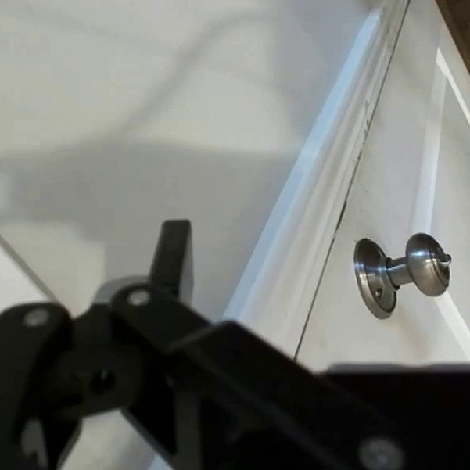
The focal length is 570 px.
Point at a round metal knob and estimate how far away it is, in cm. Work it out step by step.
Position in the image: (384, 273)
Endpoints: (356, 280), (449, 271)
Size in pixels = √((449 - 356)² + (280 - 271)²) = 93 px
True size ≈ 7.3 cm
Distance from the camera = focal length · true size / size in pixels = 570 · 7.3 / 93 = 44.7 cm
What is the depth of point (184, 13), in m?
0.370
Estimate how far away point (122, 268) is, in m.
0.255
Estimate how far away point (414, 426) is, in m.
0.081
